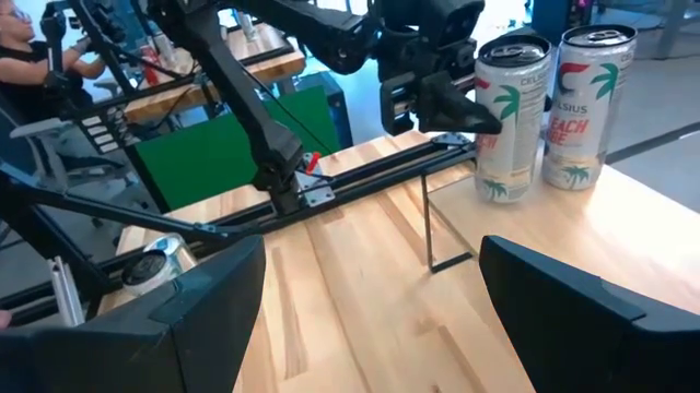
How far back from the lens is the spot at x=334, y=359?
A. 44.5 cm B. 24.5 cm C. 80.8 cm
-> A
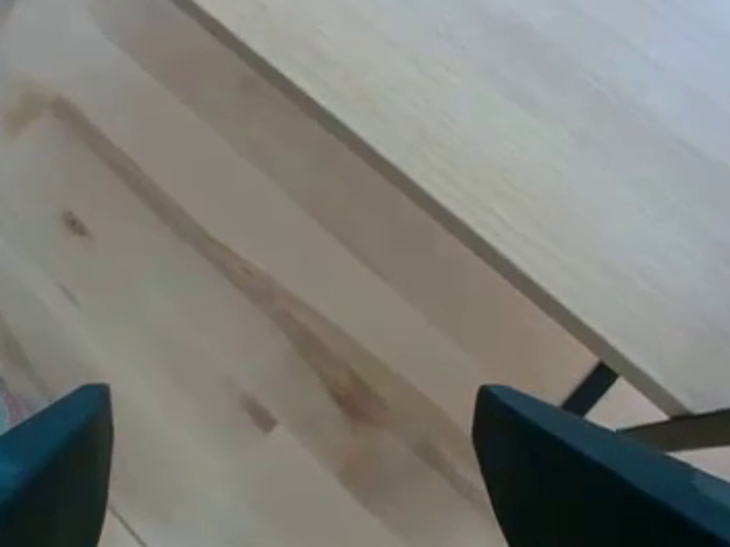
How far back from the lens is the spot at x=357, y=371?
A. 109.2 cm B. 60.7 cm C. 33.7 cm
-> C
